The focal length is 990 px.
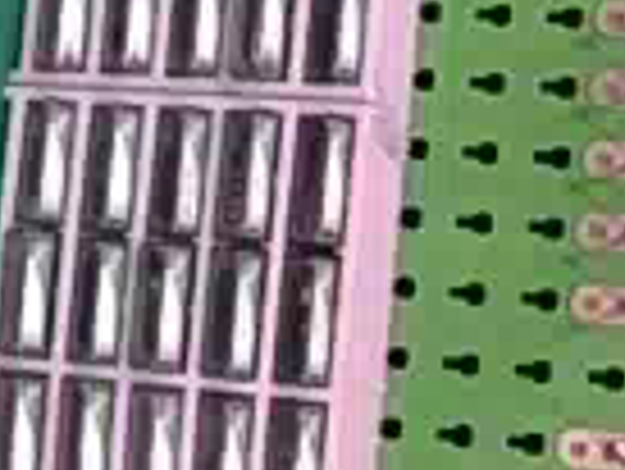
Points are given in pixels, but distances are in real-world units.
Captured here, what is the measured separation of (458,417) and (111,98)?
0.310 metres

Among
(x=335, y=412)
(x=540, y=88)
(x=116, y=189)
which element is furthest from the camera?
(x=540, y=88)

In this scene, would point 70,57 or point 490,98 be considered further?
point 490,98

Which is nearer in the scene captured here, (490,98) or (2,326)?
(2,326)

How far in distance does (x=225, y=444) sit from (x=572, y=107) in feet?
1.092

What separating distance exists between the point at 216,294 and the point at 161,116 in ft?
0.358

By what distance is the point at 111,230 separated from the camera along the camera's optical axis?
1.906ft

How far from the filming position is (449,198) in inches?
27.28

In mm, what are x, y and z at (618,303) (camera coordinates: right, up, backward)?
(208, -47, -658)

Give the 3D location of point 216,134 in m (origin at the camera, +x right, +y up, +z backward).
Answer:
(-0.053, 0.056, -0.570)

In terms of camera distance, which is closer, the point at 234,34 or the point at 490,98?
the point at 234,34

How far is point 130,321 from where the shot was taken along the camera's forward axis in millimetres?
569

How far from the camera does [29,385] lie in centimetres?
58.2

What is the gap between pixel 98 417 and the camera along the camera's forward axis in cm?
57.0

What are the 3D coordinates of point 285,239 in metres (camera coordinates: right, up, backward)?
(-0.015, -0.003, -0.556)

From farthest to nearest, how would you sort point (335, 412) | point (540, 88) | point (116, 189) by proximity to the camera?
point (540, 88)
point (116, 189)
point (335, 412)

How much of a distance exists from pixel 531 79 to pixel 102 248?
31.7 cm

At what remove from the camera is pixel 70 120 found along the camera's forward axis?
0.595 metres

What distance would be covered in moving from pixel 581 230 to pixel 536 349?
8.7 cm

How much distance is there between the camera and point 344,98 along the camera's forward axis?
1.834ft

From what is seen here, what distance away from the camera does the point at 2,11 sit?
23.83 inches

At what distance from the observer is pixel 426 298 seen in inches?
27.08

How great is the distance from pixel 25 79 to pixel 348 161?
204mm
